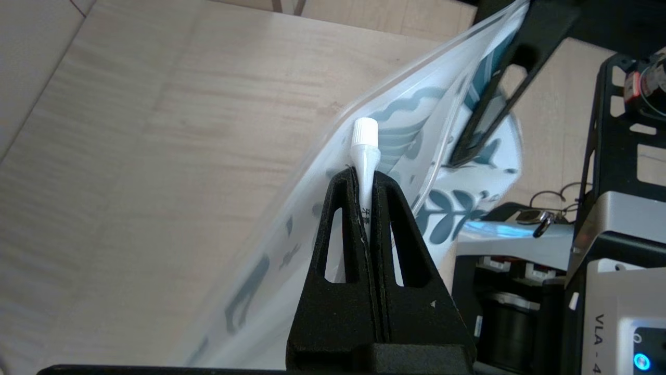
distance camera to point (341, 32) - 12 inches
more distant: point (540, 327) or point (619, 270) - Point (540, 327)
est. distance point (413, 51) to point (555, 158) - 40 inches
